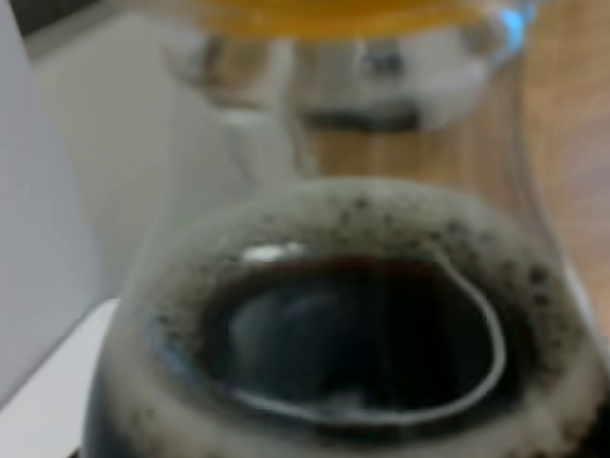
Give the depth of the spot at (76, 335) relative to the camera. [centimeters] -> 65.0 centimeters
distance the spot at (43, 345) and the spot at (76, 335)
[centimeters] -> 3.0 centimeters
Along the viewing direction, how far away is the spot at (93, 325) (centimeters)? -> 66.1 centimeters
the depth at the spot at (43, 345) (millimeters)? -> 635 millimeters
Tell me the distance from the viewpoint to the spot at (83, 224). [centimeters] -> 68.6 centimeters
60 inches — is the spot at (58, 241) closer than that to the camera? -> yes
